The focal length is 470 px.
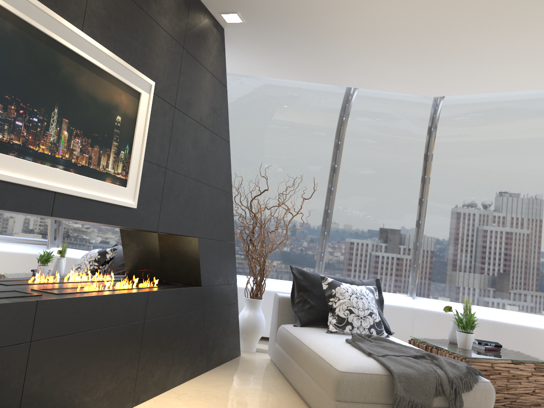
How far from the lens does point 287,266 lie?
6405mm

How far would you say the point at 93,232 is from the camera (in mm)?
3140

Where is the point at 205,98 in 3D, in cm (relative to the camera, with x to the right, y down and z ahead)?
(-52, -83, 371)

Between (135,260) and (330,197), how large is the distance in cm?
314

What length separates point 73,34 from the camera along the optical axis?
90.5 inches

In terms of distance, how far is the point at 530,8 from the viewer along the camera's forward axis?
10.2ft

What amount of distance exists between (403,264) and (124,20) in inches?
193

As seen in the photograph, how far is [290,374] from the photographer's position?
4.00 meters

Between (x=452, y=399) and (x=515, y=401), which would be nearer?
(x=452, y=399)

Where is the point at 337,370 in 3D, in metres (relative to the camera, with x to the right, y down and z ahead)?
(0.43, 1.08, 3.06)

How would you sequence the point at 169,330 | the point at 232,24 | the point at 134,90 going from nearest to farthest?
the point at 134,90
the point at 169,330
the point at 232,24

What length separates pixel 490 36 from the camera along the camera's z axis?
3.53 m

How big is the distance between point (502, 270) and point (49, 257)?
518cm

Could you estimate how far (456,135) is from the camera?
586cm

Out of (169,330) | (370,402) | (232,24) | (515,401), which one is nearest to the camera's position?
(370,402)

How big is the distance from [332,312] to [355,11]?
101 inches

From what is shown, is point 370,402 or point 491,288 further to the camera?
point 491,288

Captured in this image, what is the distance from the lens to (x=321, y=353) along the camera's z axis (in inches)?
137

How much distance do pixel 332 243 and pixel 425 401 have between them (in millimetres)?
3396

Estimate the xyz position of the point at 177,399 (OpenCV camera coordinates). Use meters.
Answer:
(-0.67, 1.39, 3.35)

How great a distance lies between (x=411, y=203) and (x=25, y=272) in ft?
15.9

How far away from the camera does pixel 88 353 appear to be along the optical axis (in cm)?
262

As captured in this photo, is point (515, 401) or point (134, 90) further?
point (515, 401)
